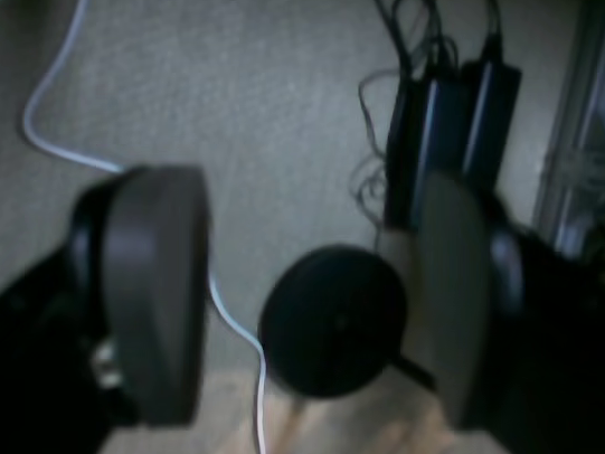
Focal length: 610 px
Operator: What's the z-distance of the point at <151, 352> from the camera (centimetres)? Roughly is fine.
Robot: I'd say 8cm.
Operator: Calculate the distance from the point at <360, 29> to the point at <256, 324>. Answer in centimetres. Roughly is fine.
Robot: Approximately 39cm.
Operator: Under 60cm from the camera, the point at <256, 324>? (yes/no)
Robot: No.
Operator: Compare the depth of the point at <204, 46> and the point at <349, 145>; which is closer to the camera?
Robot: the point at <204, 46>
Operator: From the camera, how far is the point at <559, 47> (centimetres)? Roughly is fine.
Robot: That's 92cm.
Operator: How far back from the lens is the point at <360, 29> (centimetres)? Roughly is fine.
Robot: Depth: 76cm.
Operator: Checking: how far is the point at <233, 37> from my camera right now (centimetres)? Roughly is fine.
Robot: About 69cm from the camera.
